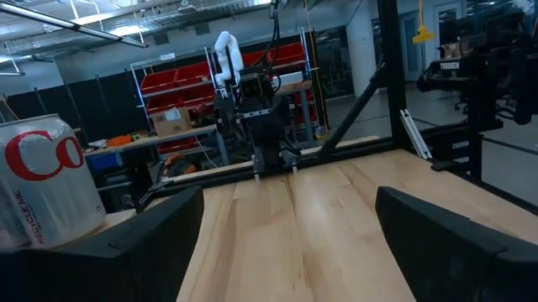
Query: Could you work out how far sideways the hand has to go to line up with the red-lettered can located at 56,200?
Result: Left by 208 mm.
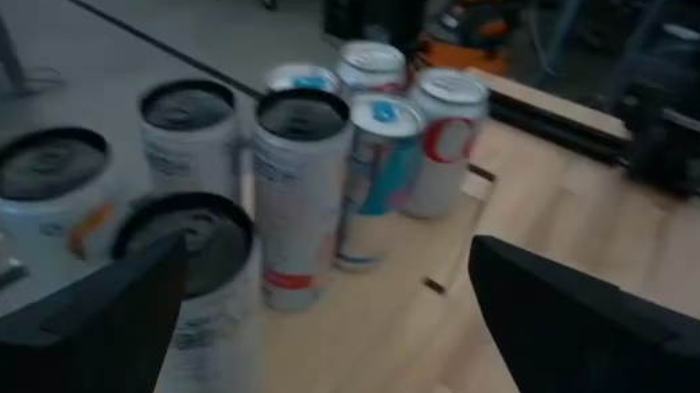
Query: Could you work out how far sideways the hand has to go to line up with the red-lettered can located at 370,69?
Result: Right by 47 mm.
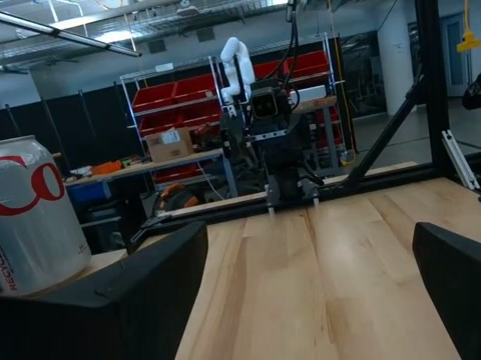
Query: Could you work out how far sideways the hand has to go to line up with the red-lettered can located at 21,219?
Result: Left by 211 mm.
